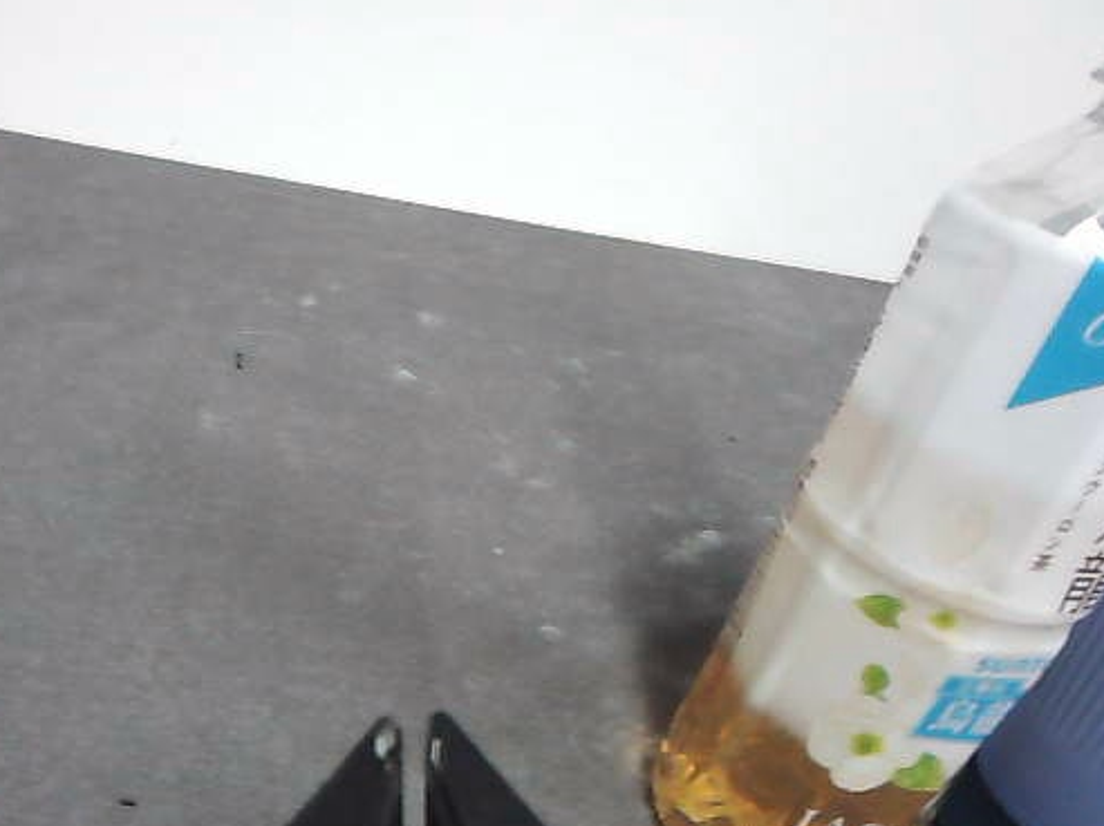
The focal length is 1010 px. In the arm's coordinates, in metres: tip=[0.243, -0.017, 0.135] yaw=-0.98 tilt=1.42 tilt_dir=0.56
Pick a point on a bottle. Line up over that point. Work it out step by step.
Bottle: at (943, 547)
Spot straight below the gripper: below the image
Offset right in the image ≈ 0.103 m
Offset up in the image ≈ 0.076 m
Image right, in the arm's axes = (cos(yaw), sin(yaw)) = (cos(-0.98), sin(-0.98)) = (0.557, -0.830)
Image up, in the arm's axes = (-sin(yaw), cos(yaw)) = (0.830, 0.557)
Move = offset right × image right + offset up × image up = 0.103 × (0.557, -0.830) + 0.076 × (0.830, 0.557) = (0.120, -0.043) m
Target = tip + move = (0.243, -0.017) + (0.120, -0.043) = (0.363, -0.060) m
Length of the move = √(0.120² + (-0.043)²) = 0.127 m
Lined up already (within 0.02 m)? 0.127 ≥ 0.02, so no
